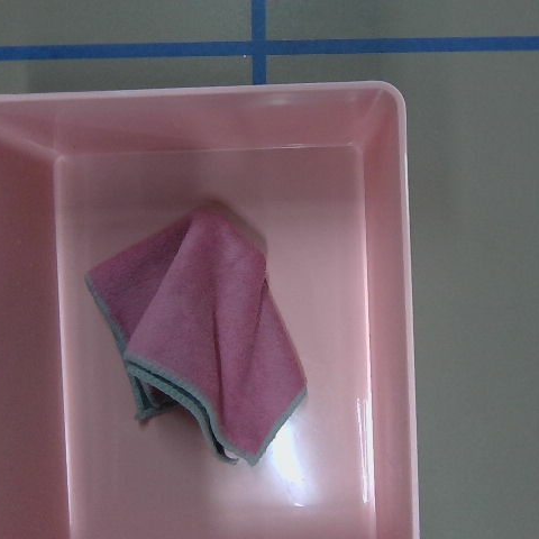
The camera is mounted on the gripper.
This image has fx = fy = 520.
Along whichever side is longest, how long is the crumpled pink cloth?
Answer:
Around 6.9 inches long.
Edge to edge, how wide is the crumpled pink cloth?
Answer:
4.4 inches wide.
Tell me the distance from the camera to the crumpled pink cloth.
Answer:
Looks like 12.9 inches.
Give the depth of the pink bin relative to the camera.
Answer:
Roughly 11.2 inches from the viewpoint.
